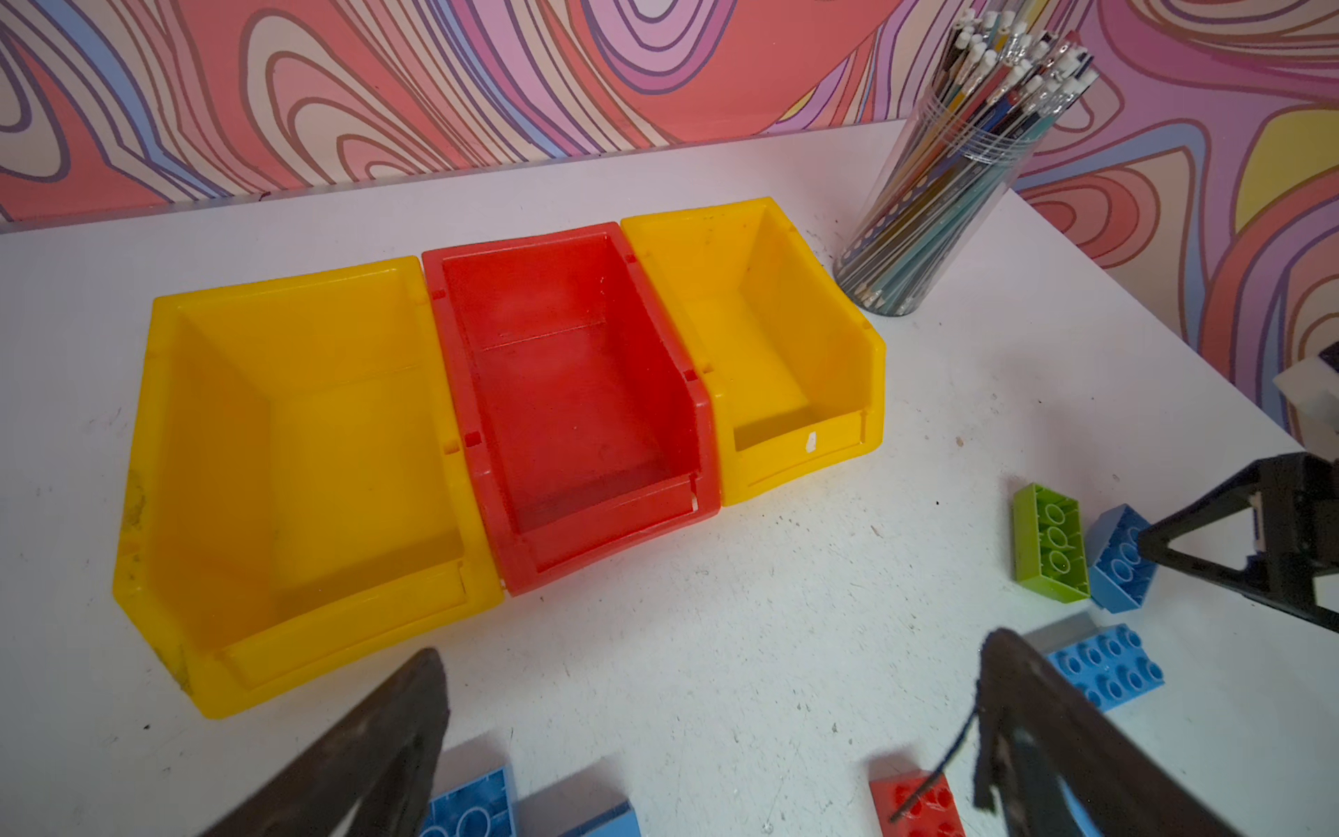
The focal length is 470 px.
> Assuming x increases rightward, does the yellow container at pixel 304,545 have a smaller x-coordinate than the image's centre pixel?
Yes.
> If told to leave out the wider object, which of the red container at pixel 583,408 or the green brick at pixel 1048,556 would you keep?
The green brick.
> Placing ten identical items end to end, which would make the shorter row: ten of the green brick at pixel 1048,556 or the red container at pixel 583,408?
The green brick.
